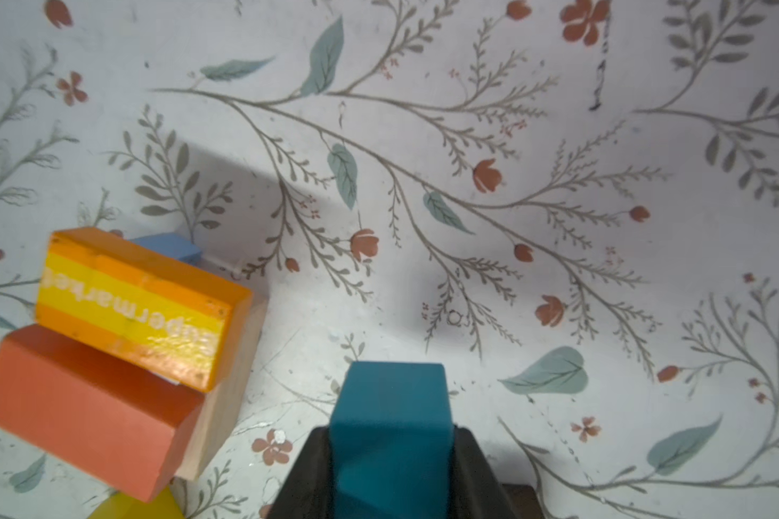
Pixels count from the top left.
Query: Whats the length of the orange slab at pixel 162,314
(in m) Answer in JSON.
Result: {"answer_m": 0.06}
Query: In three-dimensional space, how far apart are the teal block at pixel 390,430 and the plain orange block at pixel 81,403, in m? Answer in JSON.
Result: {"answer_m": 0.10}
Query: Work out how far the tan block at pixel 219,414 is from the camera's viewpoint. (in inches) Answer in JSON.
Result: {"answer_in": 5}
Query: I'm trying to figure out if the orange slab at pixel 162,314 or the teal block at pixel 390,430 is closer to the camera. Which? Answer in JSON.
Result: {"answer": "teal block"}
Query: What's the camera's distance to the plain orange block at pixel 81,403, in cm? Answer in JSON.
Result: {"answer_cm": 11}
